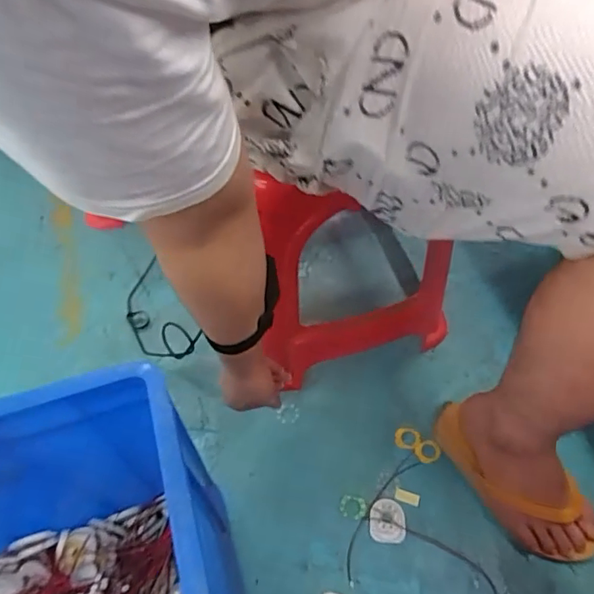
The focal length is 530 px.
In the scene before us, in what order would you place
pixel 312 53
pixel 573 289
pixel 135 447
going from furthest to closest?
pixel 135 447 → pixel 573 289 → pixel 312 53

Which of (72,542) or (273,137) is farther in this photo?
(72,542)

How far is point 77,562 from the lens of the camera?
0.66 m

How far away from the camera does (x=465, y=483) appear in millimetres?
765

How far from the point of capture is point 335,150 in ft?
1.38

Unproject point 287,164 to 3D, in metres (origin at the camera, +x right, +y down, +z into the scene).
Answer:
(-0.008, -0.114, 0.459)

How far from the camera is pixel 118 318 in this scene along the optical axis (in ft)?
3.13

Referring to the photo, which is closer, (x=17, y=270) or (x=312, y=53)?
(x=312, y=53)

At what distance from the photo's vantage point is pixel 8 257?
107.4cm

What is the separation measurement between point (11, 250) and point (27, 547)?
0.63 metres

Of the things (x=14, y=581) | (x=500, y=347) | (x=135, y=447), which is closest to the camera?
(x=135, y=447)

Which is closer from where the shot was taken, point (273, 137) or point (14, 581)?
point (273, 137)

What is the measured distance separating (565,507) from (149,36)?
739 mm

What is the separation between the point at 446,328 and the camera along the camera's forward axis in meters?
0.91

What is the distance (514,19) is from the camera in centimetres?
34.4

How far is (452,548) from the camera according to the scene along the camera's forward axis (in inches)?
28.34

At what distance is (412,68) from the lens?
375mm

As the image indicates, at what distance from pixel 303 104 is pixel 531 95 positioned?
16.7 cm

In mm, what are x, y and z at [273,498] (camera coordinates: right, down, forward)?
(-35, 297, 767)

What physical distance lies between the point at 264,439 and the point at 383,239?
0.45 m

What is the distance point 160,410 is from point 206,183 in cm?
21.9

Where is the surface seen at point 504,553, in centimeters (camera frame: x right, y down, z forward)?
(28.6, 35.4, 71.5)

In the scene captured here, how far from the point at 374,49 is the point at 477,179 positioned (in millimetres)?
121
